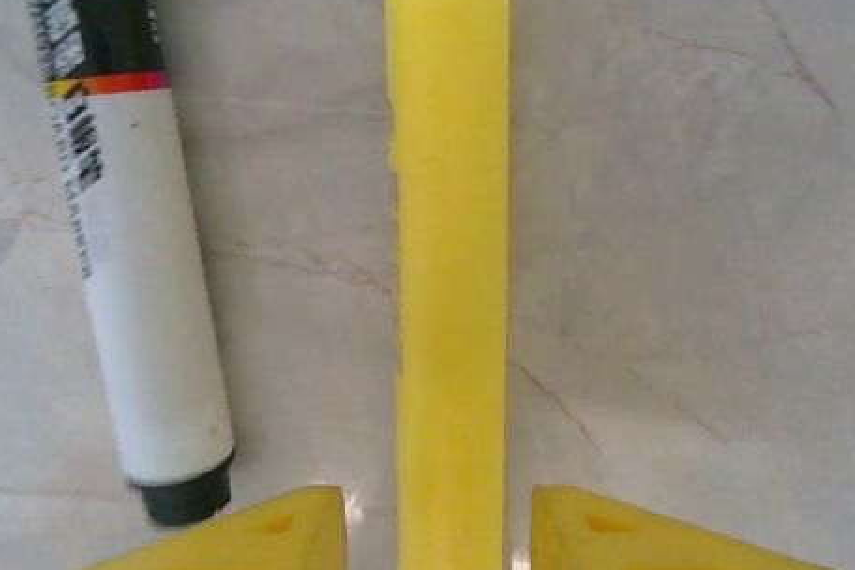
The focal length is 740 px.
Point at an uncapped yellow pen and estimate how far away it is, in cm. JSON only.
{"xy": [449, 265], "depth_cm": 8.9}
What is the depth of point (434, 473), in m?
0.097
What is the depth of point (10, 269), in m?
0.121
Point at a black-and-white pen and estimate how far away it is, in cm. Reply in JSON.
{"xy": [124, 167], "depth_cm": 9.8}
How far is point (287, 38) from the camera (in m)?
0.101
